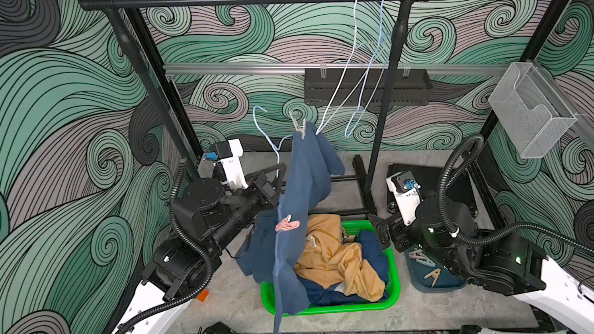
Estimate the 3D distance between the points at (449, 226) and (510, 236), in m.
0.105
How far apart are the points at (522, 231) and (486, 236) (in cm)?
69.8
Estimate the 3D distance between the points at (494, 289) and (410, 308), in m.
0.491
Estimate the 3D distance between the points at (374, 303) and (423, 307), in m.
0.169
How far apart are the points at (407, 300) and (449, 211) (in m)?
0.548
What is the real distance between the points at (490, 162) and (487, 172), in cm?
4.2
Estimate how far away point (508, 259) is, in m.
0.392
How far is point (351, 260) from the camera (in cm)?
77.0
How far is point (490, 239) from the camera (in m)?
0.400
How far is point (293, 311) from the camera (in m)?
0.701
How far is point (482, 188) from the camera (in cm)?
115.5
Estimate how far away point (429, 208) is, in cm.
42.6
